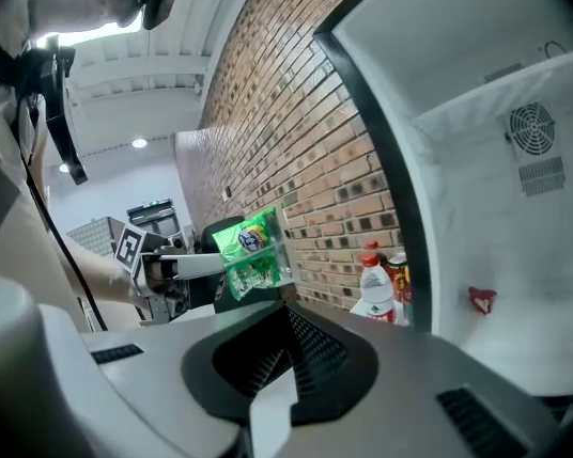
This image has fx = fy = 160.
(1) I want the depth gap: how far behind the surface at (x=395, y=266) is the surface at (x=262, y=107)?
Solution: 0.366 m
(2) Tell me the distance from the viewpoint to the red cap at (x=368, y=261).
Solution: 0.272 m
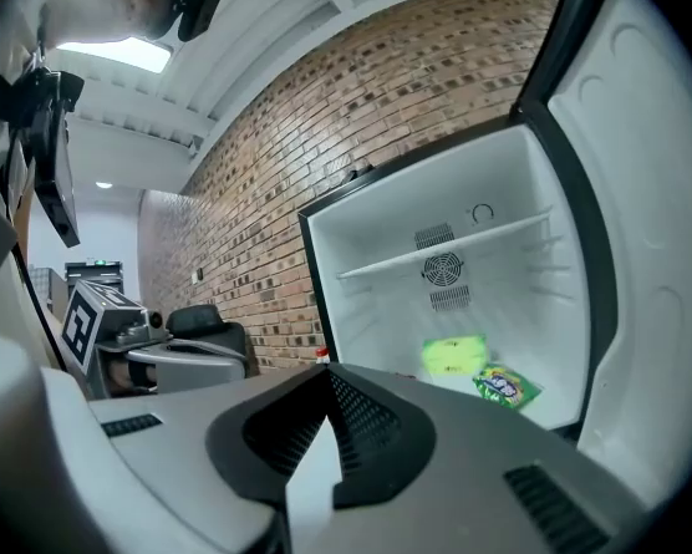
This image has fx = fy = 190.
(3) I want the depth gap: how far behind the yellow-green pack at (x=454, y=355) is the surface at (x=269, y=238)?
Solution: 0.525 m
(4) Tell me the distance from the viewpoint to the surface at (x=315, y=340).
Solution: 0.775 m
